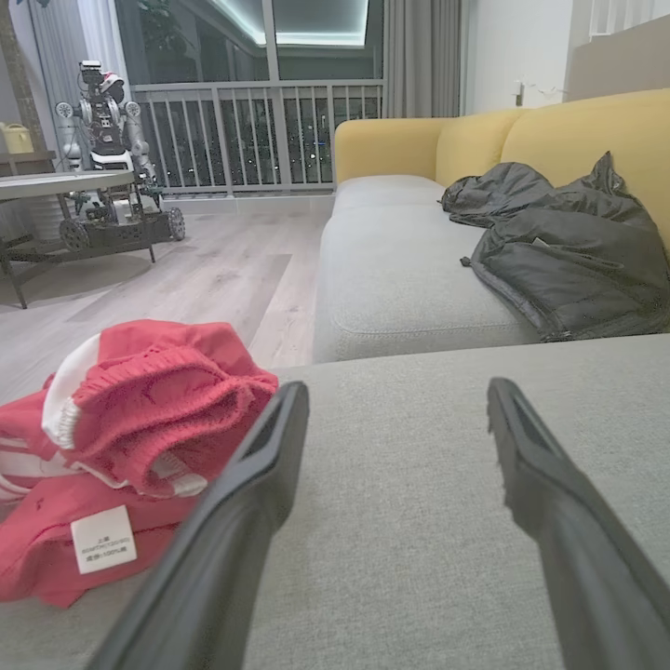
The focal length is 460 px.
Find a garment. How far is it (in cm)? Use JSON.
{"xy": [569, 259], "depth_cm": 68.8}
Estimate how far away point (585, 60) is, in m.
1.639
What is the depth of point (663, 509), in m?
0.279
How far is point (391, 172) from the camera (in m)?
2.723
